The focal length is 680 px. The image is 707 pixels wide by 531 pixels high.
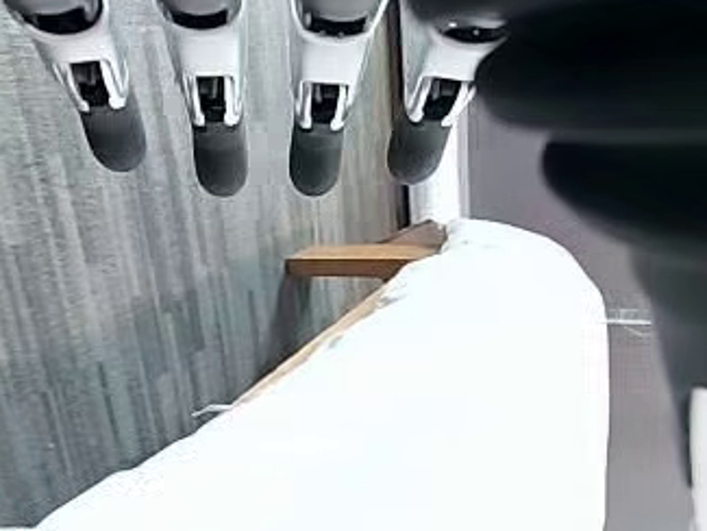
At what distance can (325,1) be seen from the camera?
0.132m

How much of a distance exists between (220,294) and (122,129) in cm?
108.6

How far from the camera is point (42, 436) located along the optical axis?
0.931 meters

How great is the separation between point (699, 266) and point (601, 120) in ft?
0.077

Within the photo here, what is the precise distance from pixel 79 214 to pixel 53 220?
42mm

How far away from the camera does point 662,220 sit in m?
0.075

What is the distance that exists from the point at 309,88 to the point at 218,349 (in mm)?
1109

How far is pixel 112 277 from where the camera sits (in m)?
1.019

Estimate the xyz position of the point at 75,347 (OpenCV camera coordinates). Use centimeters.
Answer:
(-40.9, 12.0, 97.1)

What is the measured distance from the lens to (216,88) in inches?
6.35

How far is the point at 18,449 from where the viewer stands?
90.2 centimetres

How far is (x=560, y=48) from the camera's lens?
0.068 meters

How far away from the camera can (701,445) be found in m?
0.100

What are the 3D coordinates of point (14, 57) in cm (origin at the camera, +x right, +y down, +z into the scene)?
(-43.1, -26.2, 87.0)

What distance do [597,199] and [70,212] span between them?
3.192 feet

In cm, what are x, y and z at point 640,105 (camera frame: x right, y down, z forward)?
(2.6, -1.4, 6.5)

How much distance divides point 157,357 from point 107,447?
0.164 meters

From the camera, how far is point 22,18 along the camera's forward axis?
11.6cm
